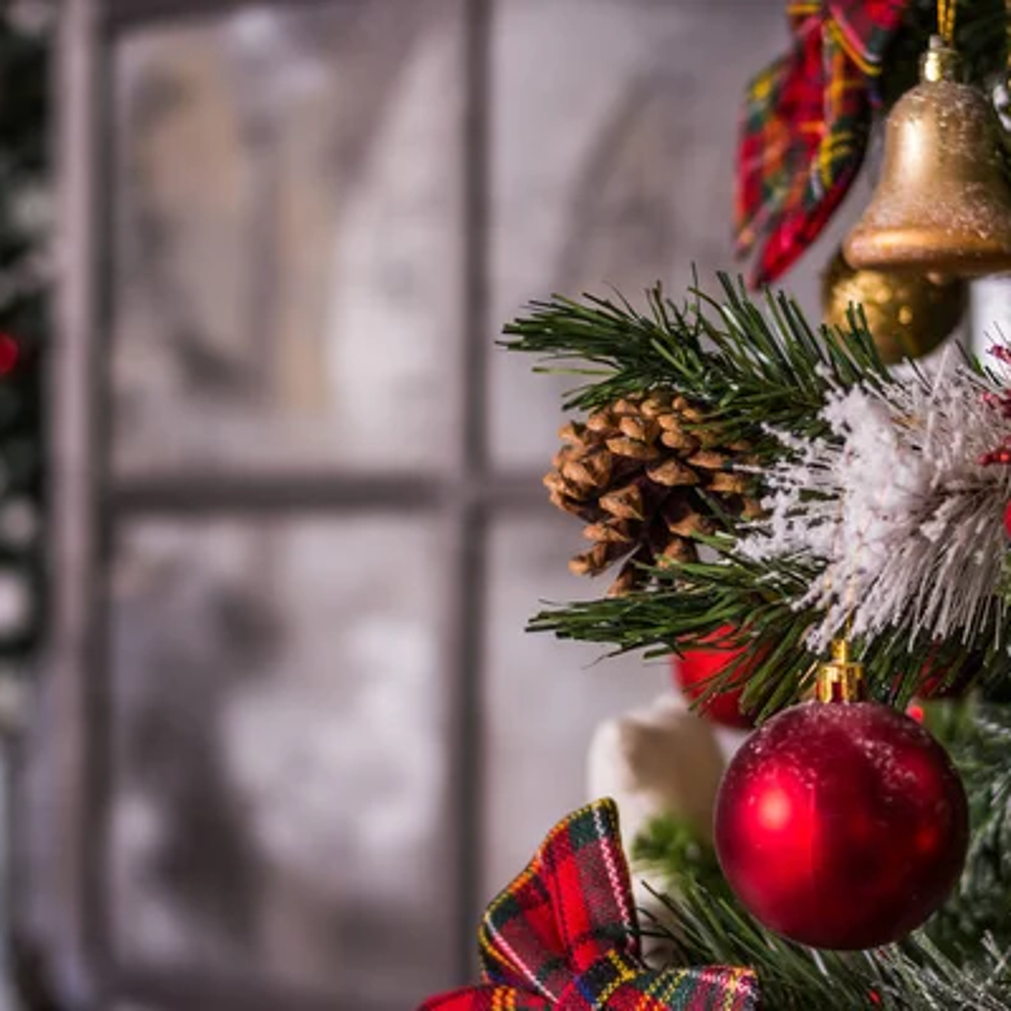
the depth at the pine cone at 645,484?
0.621 m or so.
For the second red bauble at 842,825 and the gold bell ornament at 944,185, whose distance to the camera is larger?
The gold bell ornament is more distant.
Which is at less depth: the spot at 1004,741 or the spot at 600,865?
I'd say the spot at 600,865.
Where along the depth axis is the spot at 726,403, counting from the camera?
I'd say 0.605 m.
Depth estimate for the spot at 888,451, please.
It's roughly 0.556 m from the lens.
